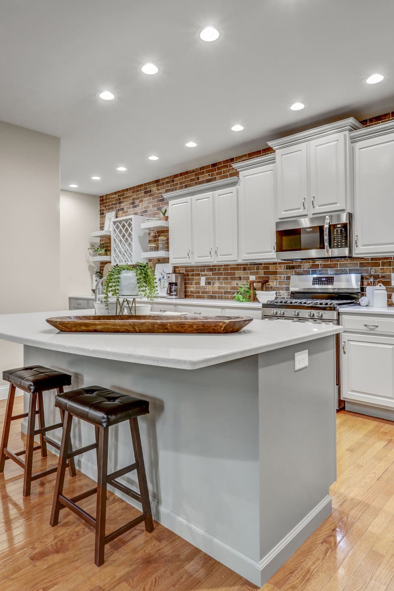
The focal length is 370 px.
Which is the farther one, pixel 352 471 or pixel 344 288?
pixel 344 288

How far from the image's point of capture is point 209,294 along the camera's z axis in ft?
16.5

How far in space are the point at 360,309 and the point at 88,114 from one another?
2.99 meters

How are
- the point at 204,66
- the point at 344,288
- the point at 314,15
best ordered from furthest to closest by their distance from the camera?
the point at 344,288 → the point at 204,66 → the point at 314,15

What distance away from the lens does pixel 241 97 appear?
317 centimetres

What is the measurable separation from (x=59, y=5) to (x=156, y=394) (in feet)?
7.33

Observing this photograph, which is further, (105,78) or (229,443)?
(105,78)

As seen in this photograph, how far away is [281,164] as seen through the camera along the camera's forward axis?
3.75 metres

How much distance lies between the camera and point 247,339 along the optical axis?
4.81 ft

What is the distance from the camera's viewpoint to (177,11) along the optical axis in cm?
217

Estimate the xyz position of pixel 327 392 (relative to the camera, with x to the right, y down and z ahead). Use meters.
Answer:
(0.65, 0.48, 1.84)

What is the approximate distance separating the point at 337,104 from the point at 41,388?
3281 millimetres

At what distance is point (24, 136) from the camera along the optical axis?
382 cm

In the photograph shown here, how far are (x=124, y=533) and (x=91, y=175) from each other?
4770mm

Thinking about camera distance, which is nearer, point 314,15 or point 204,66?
point 314,15

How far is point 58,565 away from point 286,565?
92 cm

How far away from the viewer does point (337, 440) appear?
2.71 metres

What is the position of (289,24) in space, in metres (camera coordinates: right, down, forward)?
(0.57, -1.66, 2.29)

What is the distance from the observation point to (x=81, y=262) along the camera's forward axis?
251 inches

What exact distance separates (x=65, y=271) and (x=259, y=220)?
3.59 meters

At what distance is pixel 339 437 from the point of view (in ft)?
8.97

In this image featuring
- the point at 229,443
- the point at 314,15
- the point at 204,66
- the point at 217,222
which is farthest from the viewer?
the point at 217,222

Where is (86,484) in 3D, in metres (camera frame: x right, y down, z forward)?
(-0.63, 1.08, 2.12)
